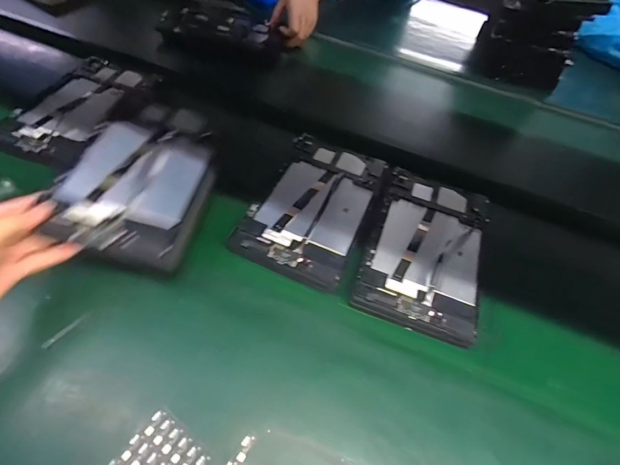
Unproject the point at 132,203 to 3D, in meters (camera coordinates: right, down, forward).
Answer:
(-0.207, -0.034, 0.418)

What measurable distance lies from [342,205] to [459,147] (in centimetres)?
63.2

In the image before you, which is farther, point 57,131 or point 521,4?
point 521,4

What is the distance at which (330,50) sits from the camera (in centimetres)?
112.7

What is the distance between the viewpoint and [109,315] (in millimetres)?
399

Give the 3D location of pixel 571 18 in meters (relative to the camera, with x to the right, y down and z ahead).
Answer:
(0.514, -0.421, 0.706)

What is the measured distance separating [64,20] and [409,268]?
970mm

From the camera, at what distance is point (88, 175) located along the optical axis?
1.399 feet

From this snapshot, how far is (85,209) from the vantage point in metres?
0.394

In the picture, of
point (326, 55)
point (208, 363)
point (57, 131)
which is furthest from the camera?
point (326, 55)

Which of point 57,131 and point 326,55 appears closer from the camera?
point 57,131

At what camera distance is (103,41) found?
36.35 inches

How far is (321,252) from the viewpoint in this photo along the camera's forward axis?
18.20 inches

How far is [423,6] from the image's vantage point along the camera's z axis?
3.582 feet

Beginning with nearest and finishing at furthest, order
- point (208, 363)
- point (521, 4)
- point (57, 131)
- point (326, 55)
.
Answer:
point (208, 363) → point (57, 131) → point (521, 4) → point (326, 55)

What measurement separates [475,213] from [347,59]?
0.828 metres

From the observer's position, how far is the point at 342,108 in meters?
0.971

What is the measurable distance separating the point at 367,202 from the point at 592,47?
87.4 cm

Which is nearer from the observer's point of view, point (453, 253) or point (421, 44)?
point (453, 253)

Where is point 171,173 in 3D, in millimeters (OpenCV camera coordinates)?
(-178, -76, 462)

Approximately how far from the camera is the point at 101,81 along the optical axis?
2.068ft

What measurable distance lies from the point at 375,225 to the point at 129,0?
86.3 cm

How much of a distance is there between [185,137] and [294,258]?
224mm
